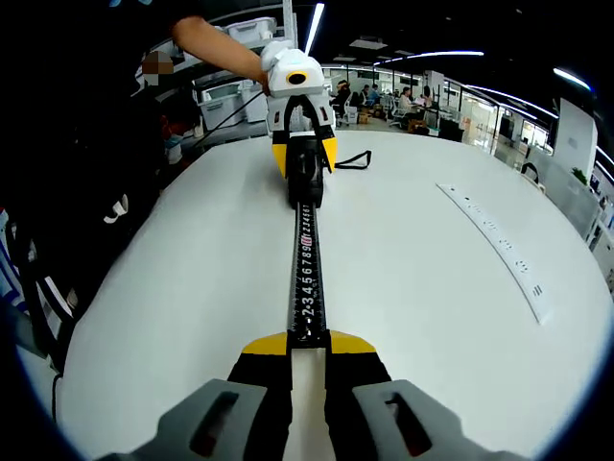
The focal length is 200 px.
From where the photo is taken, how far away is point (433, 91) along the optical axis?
3512 millimetres

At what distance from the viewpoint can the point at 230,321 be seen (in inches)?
5.74

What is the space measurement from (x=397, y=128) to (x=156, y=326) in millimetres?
5152

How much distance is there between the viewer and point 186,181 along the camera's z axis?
38.3cm

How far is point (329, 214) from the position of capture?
0.817 feet

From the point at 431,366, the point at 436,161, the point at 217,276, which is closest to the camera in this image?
the point at 431,366

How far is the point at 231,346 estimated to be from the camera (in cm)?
12.9

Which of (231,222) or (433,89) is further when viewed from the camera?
(433,89)

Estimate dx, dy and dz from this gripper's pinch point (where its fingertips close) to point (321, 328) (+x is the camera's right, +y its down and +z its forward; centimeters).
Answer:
(0.4, -0.1, -0.2)

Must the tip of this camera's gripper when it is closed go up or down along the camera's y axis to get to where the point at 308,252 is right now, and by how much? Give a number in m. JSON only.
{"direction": "up", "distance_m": 0.048}

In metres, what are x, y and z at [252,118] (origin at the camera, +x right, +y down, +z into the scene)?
(-0.389, -0.796, 1.168)

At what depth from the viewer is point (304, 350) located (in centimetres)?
12.7

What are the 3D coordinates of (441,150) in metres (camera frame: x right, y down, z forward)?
(0.414, -0.272, 0.500)

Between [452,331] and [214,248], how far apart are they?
0.823 ft

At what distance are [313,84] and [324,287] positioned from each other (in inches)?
9.89

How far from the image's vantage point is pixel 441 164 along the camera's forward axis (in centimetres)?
39.5

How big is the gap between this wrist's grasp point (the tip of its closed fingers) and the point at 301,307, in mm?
19

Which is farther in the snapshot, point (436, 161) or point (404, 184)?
point (436, 161)

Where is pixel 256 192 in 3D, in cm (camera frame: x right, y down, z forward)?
(-8.4, -6.9, 30.5)

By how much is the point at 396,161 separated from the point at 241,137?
3.287ft

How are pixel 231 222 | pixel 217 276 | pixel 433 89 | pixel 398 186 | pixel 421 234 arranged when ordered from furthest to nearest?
pixel 433 89 > pixel 398 186 > pixel 231 222 > pixel 421 234 > pixel 217 276

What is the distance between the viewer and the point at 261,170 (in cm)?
37.7

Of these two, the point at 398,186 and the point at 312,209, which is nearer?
the point at 312,209

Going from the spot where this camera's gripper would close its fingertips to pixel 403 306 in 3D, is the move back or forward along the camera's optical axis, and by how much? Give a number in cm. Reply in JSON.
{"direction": "forward", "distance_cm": 2.2}

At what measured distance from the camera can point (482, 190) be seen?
0.992ft

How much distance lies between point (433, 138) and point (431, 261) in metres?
0.704

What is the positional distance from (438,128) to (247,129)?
4.428 metres
